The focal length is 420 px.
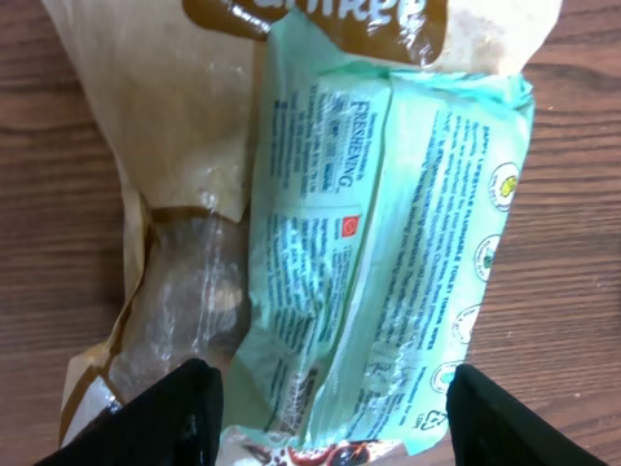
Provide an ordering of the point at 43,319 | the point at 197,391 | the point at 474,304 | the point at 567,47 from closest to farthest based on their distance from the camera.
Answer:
the point at 197,391, the point at 474,304, the point at 567,47, the point at 43,319

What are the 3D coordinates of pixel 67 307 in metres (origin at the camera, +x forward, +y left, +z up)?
(0.165, 0.093, -0.029)

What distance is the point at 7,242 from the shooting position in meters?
0.153

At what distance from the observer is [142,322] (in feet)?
0.416

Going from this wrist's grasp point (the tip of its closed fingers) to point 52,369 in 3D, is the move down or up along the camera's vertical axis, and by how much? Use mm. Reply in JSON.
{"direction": "down", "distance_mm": 22}

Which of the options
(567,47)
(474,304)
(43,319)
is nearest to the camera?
(474,304)

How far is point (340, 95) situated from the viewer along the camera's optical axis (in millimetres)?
89

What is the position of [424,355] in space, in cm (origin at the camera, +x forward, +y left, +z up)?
(11.0, -3.1, -3.2)

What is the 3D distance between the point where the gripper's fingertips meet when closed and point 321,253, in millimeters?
30

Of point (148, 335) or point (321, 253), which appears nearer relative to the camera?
point (321, 253)

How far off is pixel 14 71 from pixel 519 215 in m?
0.180

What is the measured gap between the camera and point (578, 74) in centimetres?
14.1

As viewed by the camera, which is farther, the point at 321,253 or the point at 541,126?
the point at 541,126

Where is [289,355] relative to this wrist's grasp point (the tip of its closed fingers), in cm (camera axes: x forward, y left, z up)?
(2.1, 1.0, 0.0)

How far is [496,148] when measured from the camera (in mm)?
100

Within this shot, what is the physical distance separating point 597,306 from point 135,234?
190 millimetres

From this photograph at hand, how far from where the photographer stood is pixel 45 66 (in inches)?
5.19

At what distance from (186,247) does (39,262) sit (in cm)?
7.5

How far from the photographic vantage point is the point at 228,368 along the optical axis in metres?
0.129

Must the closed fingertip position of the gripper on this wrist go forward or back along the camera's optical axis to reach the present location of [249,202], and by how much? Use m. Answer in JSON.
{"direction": "forward", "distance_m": 0.018}

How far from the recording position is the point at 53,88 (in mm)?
134

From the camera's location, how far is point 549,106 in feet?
0.475

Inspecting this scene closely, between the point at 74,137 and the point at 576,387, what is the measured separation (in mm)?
241

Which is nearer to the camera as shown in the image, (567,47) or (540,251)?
(567,47)

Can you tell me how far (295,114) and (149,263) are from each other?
2.52 inches

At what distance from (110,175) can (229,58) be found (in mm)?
69

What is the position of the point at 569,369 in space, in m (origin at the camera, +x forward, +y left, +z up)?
(0.194, -0.125, -0.066)
